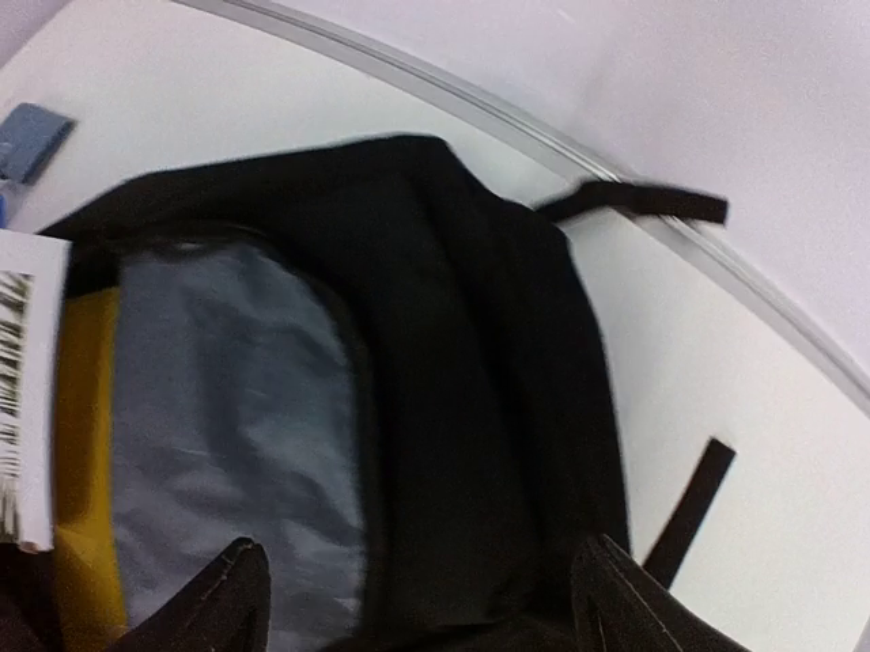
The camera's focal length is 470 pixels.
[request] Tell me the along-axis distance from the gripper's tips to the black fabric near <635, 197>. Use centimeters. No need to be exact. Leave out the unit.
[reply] 25
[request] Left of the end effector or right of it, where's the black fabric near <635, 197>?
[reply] right
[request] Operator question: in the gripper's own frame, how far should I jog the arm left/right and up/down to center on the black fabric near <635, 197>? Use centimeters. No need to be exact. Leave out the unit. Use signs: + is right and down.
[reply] 15, -4
